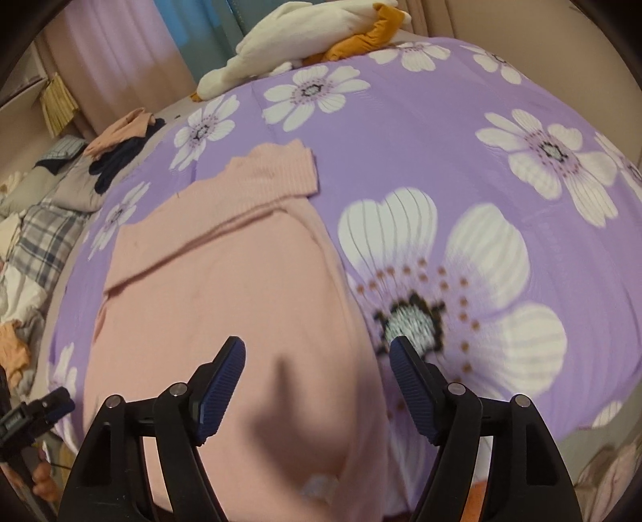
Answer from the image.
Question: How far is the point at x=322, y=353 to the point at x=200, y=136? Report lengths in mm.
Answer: 616 millimetres

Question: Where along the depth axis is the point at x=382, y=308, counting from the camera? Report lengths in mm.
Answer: 161 millimetres

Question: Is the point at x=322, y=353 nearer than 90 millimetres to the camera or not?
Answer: no

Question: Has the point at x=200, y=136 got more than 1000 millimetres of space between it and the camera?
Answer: no

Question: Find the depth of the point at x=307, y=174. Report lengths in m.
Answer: 0.263 metres

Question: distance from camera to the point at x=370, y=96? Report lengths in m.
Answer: 0.352 metres

